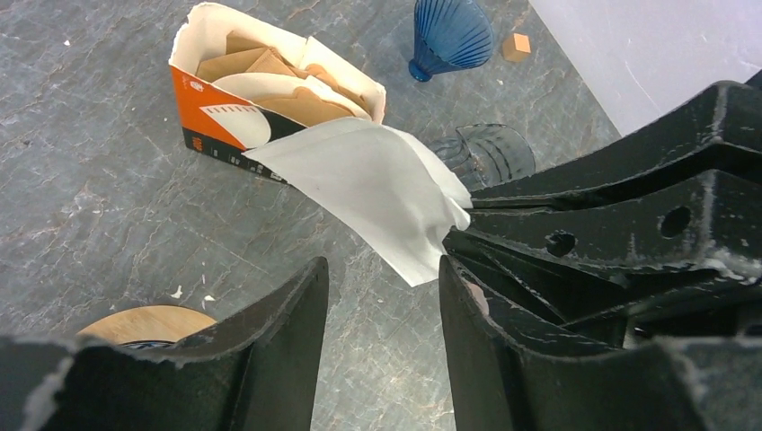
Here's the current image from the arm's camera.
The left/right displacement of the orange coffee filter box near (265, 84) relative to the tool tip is nine centimetres left.
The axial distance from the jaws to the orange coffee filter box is eighteen centimetres.
